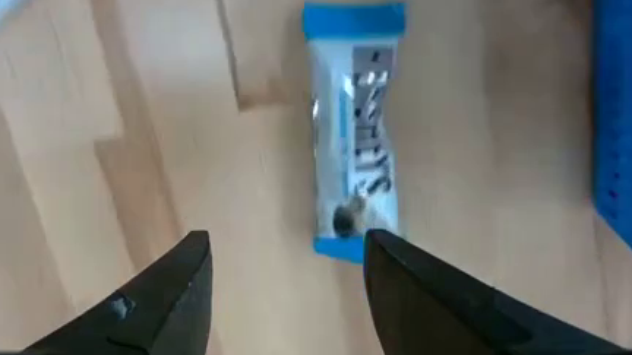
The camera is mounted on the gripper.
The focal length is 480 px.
**Question:** In the image from the wrist camera, what shift lines the gripper up on the blue-white candy?
Options: right by 2 centimetres, up by 1 centimetre | left by 2 centimetres, up by 1 centimetre
**Answer:** right by 2 centimetres, up by 1 centimetre

**Question:** depth of the blue-white candy
Options: 10 centimetres | 16 centimetres
**Answer:** 16 centimetres

